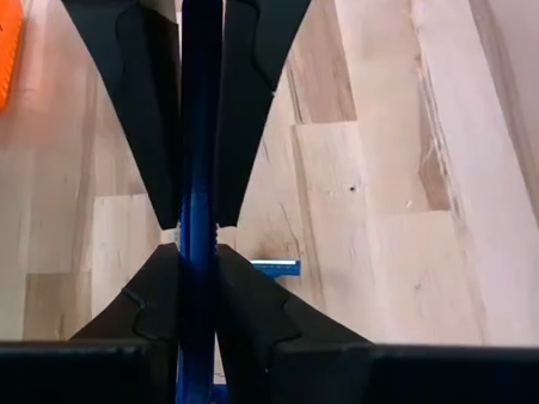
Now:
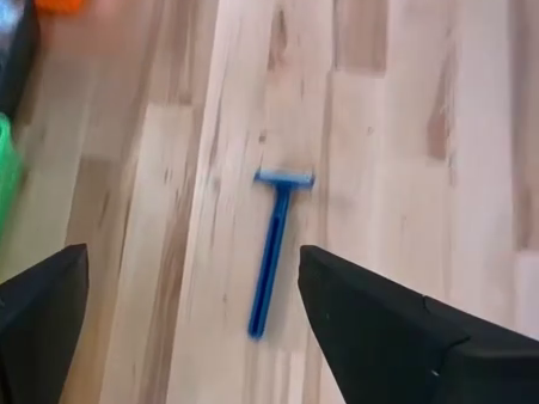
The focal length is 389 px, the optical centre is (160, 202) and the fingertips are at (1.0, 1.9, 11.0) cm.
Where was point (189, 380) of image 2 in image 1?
out of view
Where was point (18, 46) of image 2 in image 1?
out of view
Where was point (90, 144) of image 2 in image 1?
[35, 255]
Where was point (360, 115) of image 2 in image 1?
[336, 171]
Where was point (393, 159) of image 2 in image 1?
[387, 216]
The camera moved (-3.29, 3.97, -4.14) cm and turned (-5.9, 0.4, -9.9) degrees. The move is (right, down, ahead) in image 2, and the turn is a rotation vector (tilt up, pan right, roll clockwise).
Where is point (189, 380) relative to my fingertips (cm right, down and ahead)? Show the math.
In image 1: out of view, so can't triangulate
Estimated depth ≈ 25.5 cm
Right of the camera = (x − centre x) × depth ÷ focal length = (189 − 160) × 25.5 ÷ 389 = 1.9 cm
Down from the camera = (y − centre y) × depth ÷ focal length = (380 − 202) × 25.5 ÷ 389 = 11.7 cm
From the fingertips = (right, down, depth) − fingertips = (1.9, 11.7, 25.5) − (1.0, 1.9, 11.0) = (0.9, 9.8, 14.5) cm
Is that point where the fingertips would close? no
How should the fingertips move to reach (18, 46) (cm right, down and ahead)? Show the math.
In image 1: out of view, so can't triangulate
Estimated depth ≈ 26.8 cm
Right of the camera ≈ -9.9 cm
Down from the camera ≈ -10.9 cm
From the fingertips = (right, down, depth) − fingertips = (-9.9, -10.9, 26.8) − (1.0, 1.9, 11.0) = (-10.9, -12.8, 15.8) cm
Is that point where the fingertips would close? no
